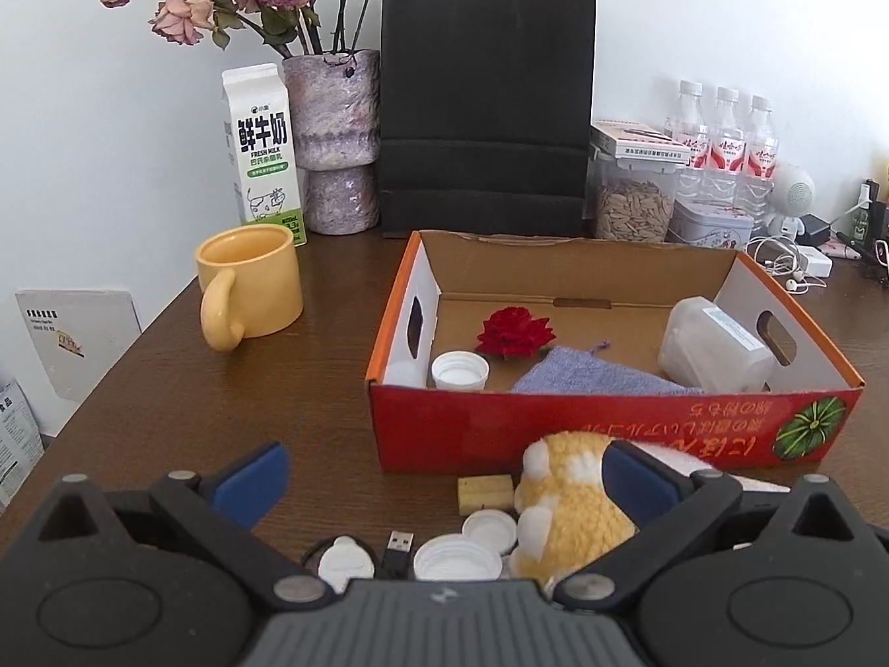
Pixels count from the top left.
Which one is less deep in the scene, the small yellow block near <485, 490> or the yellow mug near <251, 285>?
Should be the small yellow block.
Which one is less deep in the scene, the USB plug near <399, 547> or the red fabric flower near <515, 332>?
Should be the USB plug.
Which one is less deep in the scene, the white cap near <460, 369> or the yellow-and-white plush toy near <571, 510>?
Should be the yellow-and-white plush toy.
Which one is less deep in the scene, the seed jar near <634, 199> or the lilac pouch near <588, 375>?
Should be the lilac pouch.
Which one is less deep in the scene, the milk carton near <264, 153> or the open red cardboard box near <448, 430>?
Should be the open red cardboard box.
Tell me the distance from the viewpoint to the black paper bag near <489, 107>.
Around 539 millimeters.
